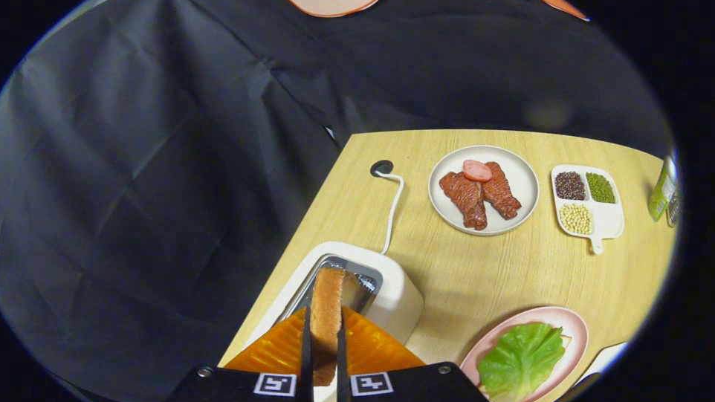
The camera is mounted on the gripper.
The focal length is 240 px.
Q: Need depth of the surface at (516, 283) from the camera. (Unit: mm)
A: approximately 277 mm
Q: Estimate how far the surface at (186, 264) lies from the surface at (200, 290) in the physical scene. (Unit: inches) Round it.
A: approximately 5 in
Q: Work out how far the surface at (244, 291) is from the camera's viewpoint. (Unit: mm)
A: approximately 774 mm
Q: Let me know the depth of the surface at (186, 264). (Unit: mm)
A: approximately 614 mm
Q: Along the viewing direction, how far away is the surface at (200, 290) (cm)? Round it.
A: approximately 64 cm
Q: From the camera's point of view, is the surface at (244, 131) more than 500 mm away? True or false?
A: true
